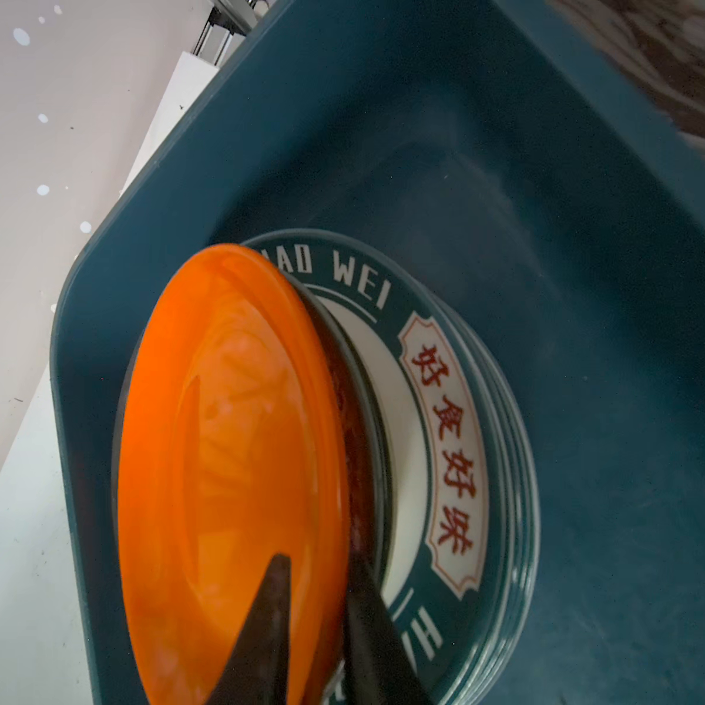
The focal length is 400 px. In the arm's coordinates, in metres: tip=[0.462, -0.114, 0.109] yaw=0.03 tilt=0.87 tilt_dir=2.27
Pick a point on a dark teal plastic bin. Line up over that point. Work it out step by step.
Dark teal plastic bin: at (441, 130)
Where the gripper would land: (394, 529)
Error right in the picture ≈ 0.014 m
Error up in the picture ≈ 0.150 m
Picture right, in the arm's axes = (cos(yaw), sin(yaw)) = (cos(0.03), sin(0.03)) = (1.000, 0.030)
Picture up, in the arm's axes = (-sin(yaw), cos(yaw)) = (-0.030, 1.000)
Move = error right × picture right + error up × picture up = 0.014 × (1.000, 0.030) + 0.150 × (-0.030, 1.000) = (0.010, 0.150) m
Target = tip + move = (0.462, -0.114) + (0.010, 0.150) = (0.472, 0.036) m
Distance to move = √(0.010² + 0.150²) = 0.150 m
Lined up before moving (within 0.02 m)? 0.150 ≥ 0.02, so no
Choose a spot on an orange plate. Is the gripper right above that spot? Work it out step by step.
Orange plate: at (237, 346)
Where the gripper would land: (394, 529)
Error right in the picture ≈ -0.044 m
Error up in the picture ≈ 0.058 m
Picture right, in the arm's axes = (cos(yaw), sin(yaw)) = (cos(0.03), sin(0.03)) = (1.000, 0.030)
Picture up, in the arm's axes = (-sin(yaw), cos(yaw)) = (-0.030, 1.000)
Move = error right × picture right + error up × picture up = -0.044 × (1.000, 0.030) + 0.058 × (-0.030, 1.000) = (-0.046, 0.057) m
Target = tip + move = (0.462, -0.114) + (-0.046, 0.057) = (0.416, -0.057) m
Distance to move = √((-0.046)² + 0.057²) = 0.073 m
Lined up (within 0.02 m)? 0.073 ≥ 0.02, so no
